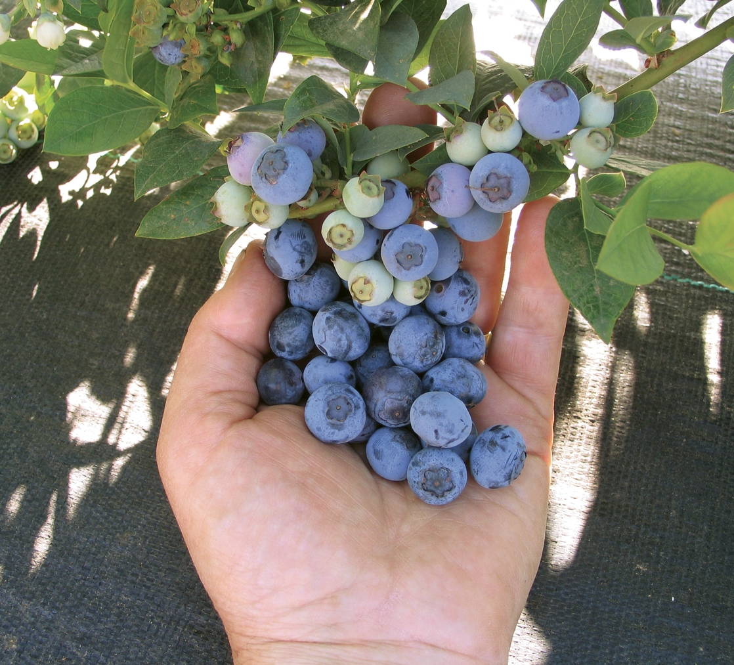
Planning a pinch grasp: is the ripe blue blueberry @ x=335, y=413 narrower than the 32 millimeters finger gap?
Yep.
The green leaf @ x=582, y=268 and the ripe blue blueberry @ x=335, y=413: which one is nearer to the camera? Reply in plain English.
The green leaf.
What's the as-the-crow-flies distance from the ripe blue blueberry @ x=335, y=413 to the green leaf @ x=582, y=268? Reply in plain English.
I'd say 77 millimeters.
